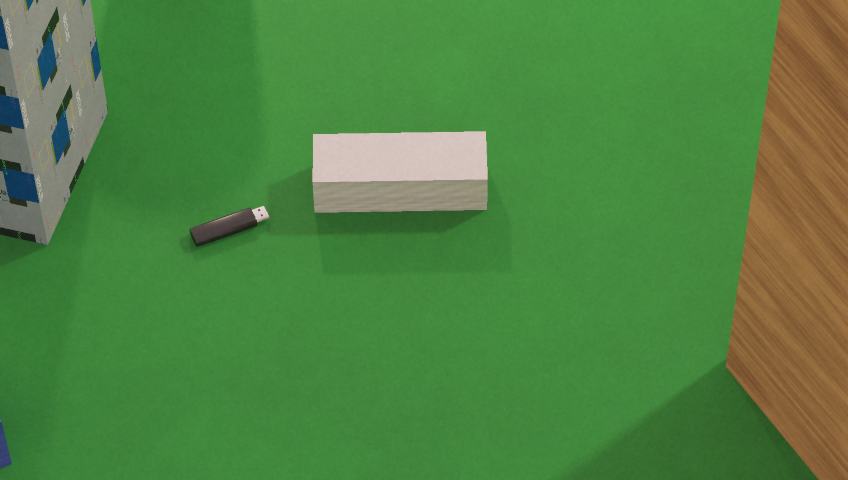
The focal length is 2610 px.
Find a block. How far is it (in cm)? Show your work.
Location: (400, 172)
Opposite edges: (313, 173), (486, 170)
Span in the image = √((486 − 313)² + (173 − 170)²) = 173 px
Actual span ≈ 8.6 cm
Depth = focal length × actual span / span in the image = 2610 × 8.6 / 173 = 129.7 cm
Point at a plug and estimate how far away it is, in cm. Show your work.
Location: (227, 225)
Opposite edges: (192, 238), (266, 212)
Span in the image = √((266 − 192)² + (238 − 212)²) = 78 px
Actual span ≈ 4.0 cm
Depth = focal length × actual span / span in the image = 2610 × 4.0 / 78 = 133.8 cm
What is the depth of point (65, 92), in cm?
128.7
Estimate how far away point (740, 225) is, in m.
1.317
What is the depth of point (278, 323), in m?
1.281
